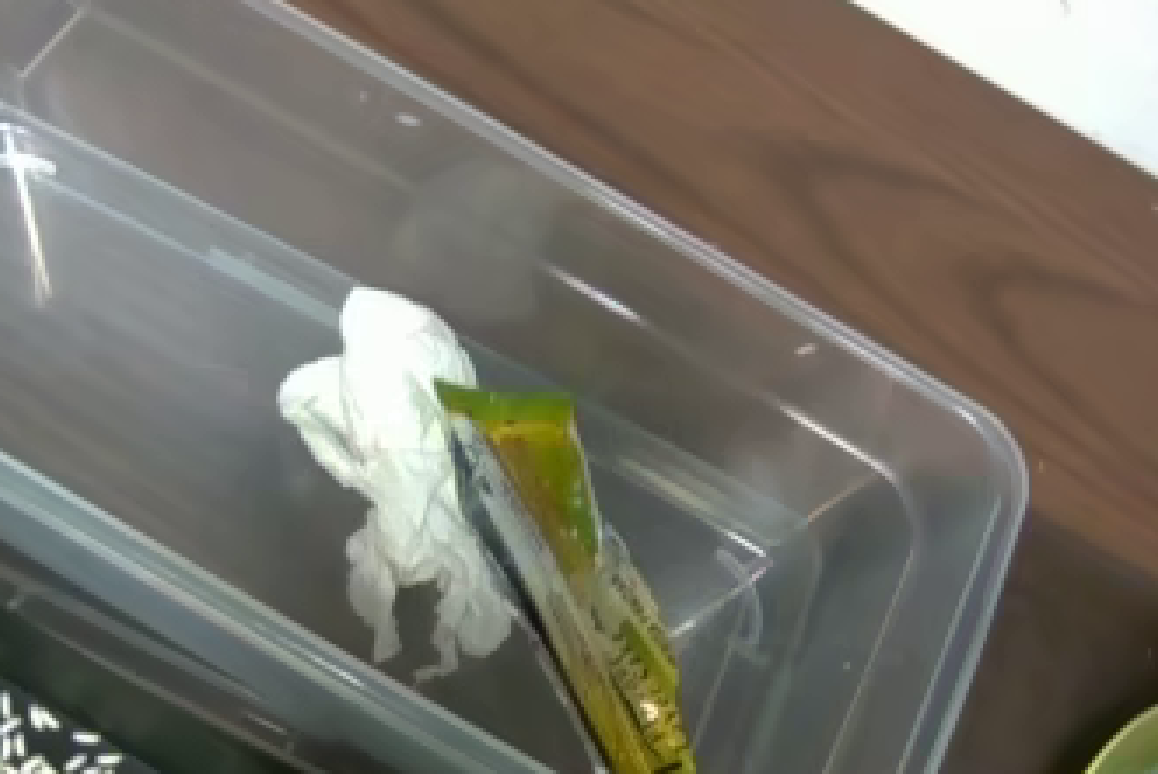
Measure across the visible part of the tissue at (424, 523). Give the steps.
Physical size ≈ 10.3 cm
Edges: (345, 304), (473, 657)
Size in the image = √((473 - 345)² + (657 - 304)²) = 375 px
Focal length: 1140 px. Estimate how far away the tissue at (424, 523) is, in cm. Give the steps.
Distance from the camera = focal length × physical size / size in the image = 1140 × 10.3 / 375 = 31.3 cm
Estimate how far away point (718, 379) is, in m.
0.30
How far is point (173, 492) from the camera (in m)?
0.33
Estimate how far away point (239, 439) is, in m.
0.34
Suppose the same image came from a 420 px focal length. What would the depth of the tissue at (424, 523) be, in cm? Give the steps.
Distance from the camera = focal length × physical size / size in the image = 420 × 10.3 / 375 = 11.5 cm
